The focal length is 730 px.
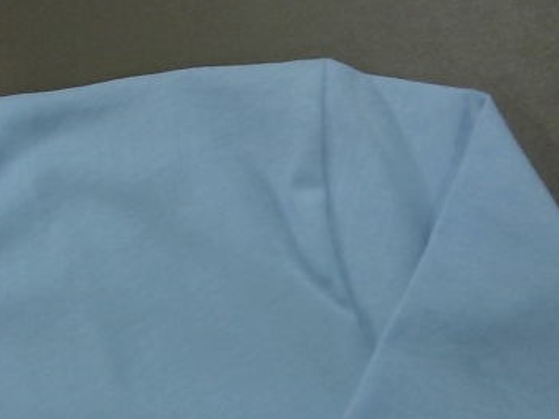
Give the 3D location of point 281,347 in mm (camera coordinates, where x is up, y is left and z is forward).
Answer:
(-42, -1, 222)

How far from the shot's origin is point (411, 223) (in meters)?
0.221

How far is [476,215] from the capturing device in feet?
0.713

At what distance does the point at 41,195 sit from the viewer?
26.2 cm

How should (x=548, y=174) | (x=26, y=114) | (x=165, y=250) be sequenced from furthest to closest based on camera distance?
(x=26, y=114) > (x=165, y=250) > (x=548, y=174)

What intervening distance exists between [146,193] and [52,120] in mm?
52

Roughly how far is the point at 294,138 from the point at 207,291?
2.24 inches

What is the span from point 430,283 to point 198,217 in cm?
7.7

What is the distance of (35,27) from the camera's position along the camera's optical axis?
0.284 metres

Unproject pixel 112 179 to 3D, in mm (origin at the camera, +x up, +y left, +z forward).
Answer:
(11, 59, 254)

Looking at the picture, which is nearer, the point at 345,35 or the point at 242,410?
the point at 242,410

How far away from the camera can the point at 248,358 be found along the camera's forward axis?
22.4cm

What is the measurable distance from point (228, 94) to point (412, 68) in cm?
6.2

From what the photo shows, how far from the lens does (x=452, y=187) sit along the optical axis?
0.727 feet

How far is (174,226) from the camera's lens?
24.3cm

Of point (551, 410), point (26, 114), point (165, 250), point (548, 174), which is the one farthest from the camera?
point (26, 114)

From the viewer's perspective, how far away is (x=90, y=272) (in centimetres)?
24.8

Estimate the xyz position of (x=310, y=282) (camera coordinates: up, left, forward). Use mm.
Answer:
(-22, -9, 224)

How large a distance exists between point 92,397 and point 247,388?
0.054 meters

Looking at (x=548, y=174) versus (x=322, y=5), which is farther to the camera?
(x=322, y=5)

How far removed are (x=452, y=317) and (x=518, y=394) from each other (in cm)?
2.6

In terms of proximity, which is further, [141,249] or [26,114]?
[26,114]

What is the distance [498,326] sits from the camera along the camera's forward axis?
0.208 metres
